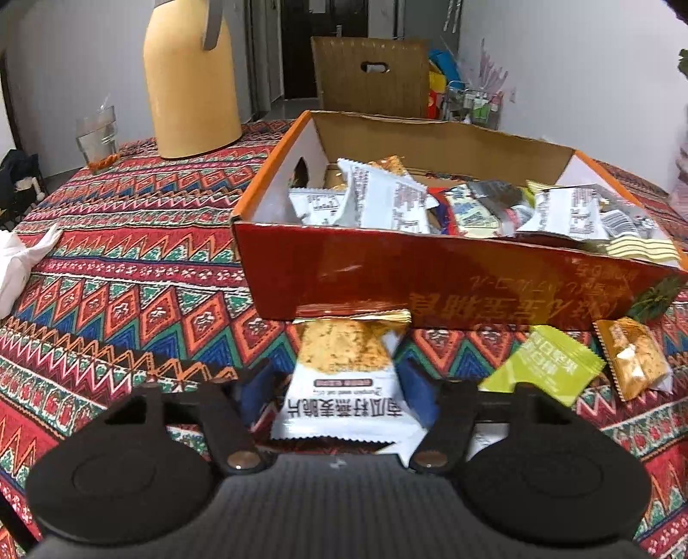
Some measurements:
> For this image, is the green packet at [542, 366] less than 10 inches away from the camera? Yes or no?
Yes
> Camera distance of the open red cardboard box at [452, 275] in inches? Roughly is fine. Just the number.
6
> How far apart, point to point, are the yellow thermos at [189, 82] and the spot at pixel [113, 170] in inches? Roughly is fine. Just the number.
8
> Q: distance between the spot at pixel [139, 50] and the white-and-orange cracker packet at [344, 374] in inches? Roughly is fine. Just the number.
120
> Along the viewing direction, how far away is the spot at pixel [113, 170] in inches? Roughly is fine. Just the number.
16
